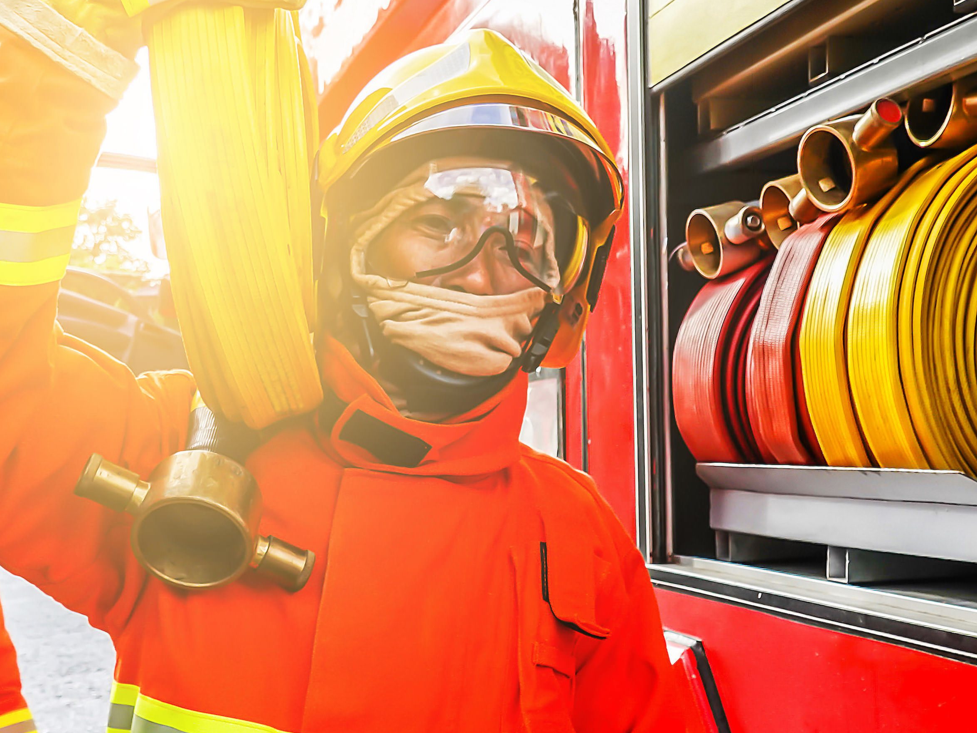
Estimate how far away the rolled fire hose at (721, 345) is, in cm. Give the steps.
Edges: (767, 253), (756, 462)
Actual size ≈ 34.6 cm
Size in pixels = sqrt((767 - 756)^2 + (462 - 253)^2) = 209 px
Focal length ≈ 1240 px
Depth = focal length * actual size / size in pixels = 1240 * 34.6 / 209 = 205.3 cm
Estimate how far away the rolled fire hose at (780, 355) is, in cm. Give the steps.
Edges: (799, 227), (780, 464)
Actual size ≈ 36.5 cm
Size in pixels = sqrt((799 - 780)^2 + (464 - 227)^2) = 238 px
Depth = focal length * actual size / size in pixels = 1240 * 36.5 / 238 = 190.2 cm
